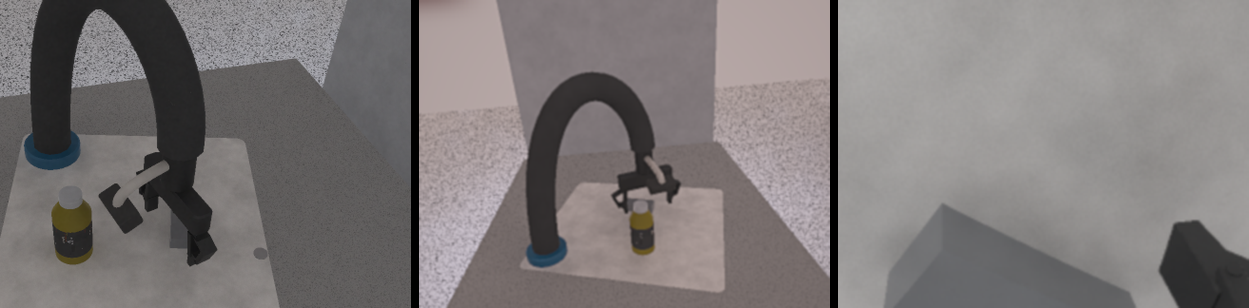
### The point at (1048, 14) vs the point at (1204, 160), which is nearer the lens?
(a) the point at (1048, 14) (b) the point at (1204, 160)
a

### Say the depth of the block at (1009, 303).
(a) 12.6 centimetres (b) 3.9 centimetres (c) 7.0 centimetres
a

### Does the camera see the point at (1050, 36) at a greater distance than the point at (1084, 231)?
(a) No (b) Yes
a

